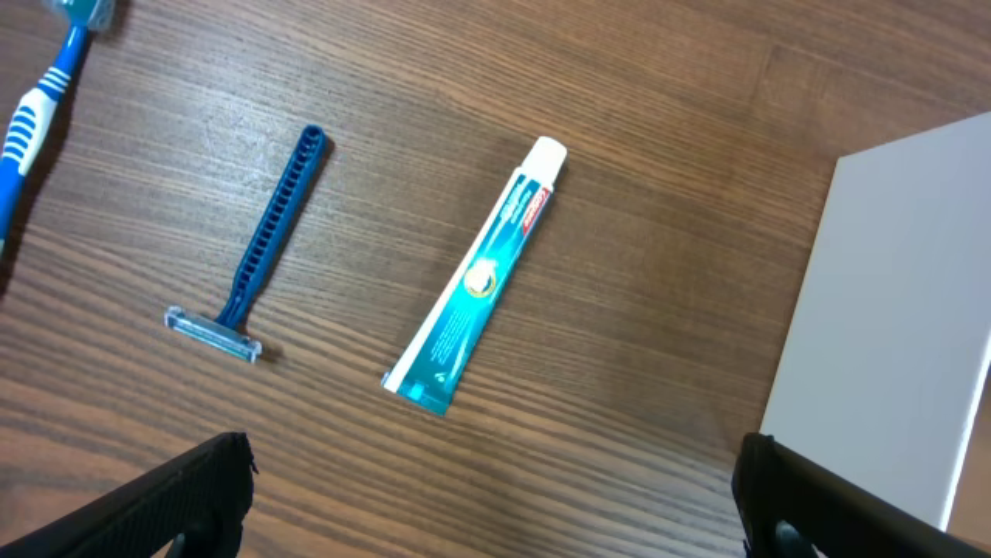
> The gripper tips — how far from the razor at pixel (x=214, y=332)? A rough figure will do.
About 180mm straight-line.
> How far in front of the tool tip does the toothpaste tube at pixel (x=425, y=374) sit along the gripper's axis, ignoring sideways offset? A rough figure will do.
Roughly 129mm.
> what sideways move puts the gripper in line with the toothpaste tube? A rough figure will do.
Estimate: 34mm left.
